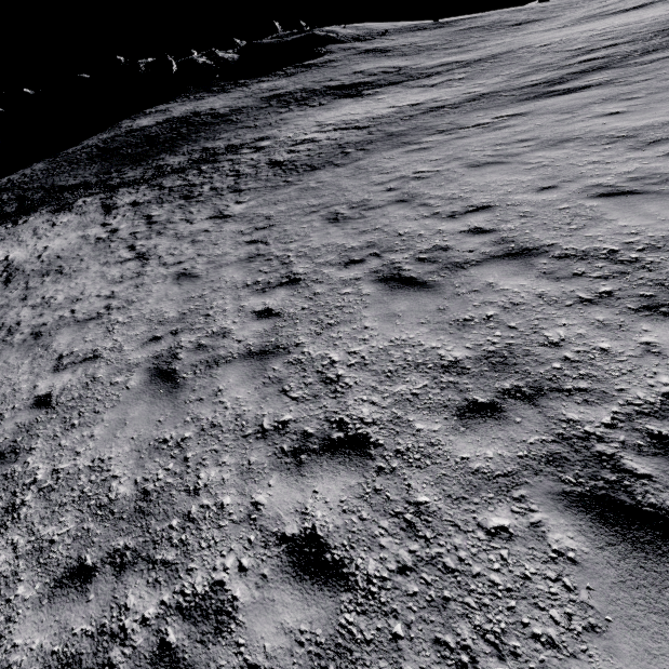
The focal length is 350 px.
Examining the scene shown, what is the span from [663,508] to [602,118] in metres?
11.3

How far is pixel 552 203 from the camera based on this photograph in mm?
6371

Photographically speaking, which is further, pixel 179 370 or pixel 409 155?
pixel 409 155

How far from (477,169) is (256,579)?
389 inches

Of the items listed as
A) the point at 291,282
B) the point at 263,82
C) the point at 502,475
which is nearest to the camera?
the point at 502,475

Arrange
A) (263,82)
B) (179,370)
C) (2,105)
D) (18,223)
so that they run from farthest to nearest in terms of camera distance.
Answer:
(2,105) → (263,82) → (18,223) → (179,370)

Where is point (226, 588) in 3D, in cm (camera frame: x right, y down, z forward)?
(-87, 204, 275)

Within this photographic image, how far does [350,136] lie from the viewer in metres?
17.5

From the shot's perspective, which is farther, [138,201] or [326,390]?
[138,201]

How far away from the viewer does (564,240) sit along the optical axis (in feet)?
17.4

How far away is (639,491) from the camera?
2503 mm

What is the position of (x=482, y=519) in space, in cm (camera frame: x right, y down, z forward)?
(113, 141, 264)

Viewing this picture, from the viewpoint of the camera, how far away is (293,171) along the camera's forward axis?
1515cm

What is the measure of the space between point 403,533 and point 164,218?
52.6 feet

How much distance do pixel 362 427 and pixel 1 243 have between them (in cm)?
2562

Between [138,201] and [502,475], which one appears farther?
[138,201]

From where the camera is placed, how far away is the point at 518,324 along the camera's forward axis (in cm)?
416

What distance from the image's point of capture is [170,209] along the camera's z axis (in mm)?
16067

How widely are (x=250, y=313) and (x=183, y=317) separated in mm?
1673

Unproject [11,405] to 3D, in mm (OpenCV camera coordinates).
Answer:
(-5746, 1268, 6067)

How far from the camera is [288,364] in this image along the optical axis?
4.79m

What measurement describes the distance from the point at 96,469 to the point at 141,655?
2356mm

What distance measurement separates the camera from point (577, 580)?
221 centimetres
